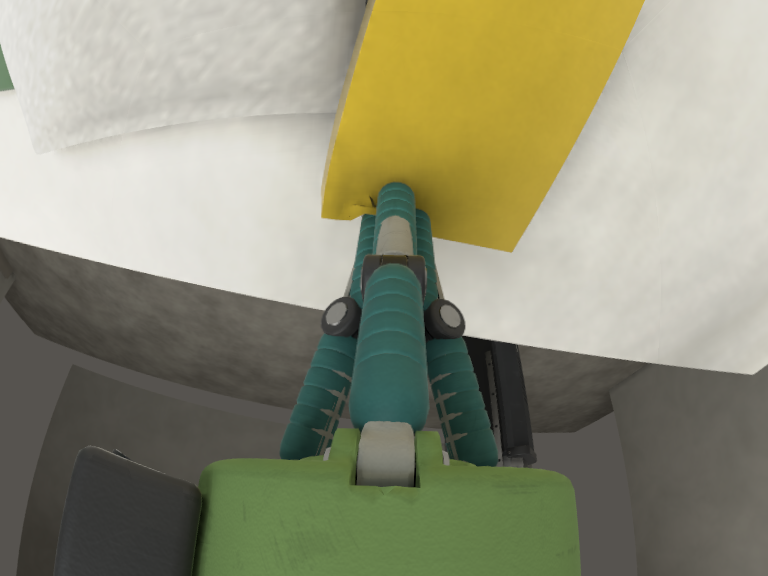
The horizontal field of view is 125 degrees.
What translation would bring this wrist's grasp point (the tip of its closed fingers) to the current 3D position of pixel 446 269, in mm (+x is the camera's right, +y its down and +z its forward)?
(37, 10, 97)

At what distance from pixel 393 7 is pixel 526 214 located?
100 mm

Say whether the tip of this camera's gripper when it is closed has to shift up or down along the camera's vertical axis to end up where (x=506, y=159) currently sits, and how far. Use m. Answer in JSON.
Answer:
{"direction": "up", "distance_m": 0.027}

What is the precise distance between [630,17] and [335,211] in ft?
0.46

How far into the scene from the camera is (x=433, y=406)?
8.623ft

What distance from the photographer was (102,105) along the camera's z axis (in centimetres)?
11.3

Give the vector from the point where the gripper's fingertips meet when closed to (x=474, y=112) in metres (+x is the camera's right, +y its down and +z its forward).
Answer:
(0.027, -0.038, -0.022)

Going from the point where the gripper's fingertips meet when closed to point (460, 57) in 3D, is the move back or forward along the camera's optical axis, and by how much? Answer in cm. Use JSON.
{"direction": "back", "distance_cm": 3.7}

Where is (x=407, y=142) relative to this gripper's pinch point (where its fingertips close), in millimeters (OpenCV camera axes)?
(4, -28, -16)

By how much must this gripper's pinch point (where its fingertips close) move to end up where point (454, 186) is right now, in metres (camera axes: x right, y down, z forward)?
(0.023, -0.017, -0.001)

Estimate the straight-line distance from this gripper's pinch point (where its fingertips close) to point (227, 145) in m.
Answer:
0.10

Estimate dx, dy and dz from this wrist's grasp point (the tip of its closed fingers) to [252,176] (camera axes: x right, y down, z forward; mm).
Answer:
(-76, -39, 46)

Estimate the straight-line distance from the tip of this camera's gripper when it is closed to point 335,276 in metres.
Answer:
0.11

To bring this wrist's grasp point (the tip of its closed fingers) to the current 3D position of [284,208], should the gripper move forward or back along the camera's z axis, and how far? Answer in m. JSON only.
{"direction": "forward", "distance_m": 0.063}

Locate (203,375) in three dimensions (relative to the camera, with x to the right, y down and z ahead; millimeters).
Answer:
(-1417, 687, 2462)

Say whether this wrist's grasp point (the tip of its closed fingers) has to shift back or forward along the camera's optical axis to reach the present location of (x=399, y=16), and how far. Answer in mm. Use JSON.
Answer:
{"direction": "back", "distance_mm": 47}

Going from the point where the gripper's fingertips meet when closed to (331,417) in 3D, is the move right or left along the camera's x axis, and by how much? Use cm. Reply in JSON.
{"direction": "left", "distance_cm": 1.9}

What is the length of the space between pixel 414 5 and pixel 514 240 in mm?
108

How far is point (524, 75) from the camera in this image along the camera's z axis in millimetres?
99

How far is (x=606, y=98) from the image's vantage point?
0.13 metres
